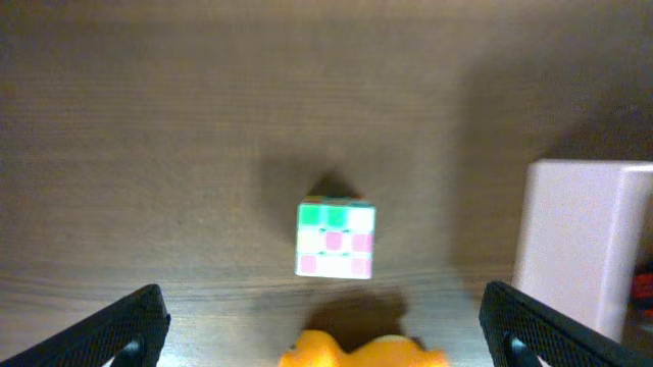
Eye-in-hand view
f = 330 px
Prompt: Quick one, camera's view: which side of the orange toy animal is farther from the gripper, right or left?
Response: right

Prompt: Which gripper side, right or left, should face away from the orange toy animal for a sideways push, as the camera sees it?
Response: left

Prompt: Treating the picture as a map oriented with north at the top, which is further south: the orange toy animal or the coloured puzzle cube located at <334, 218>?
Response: the orange toy animal

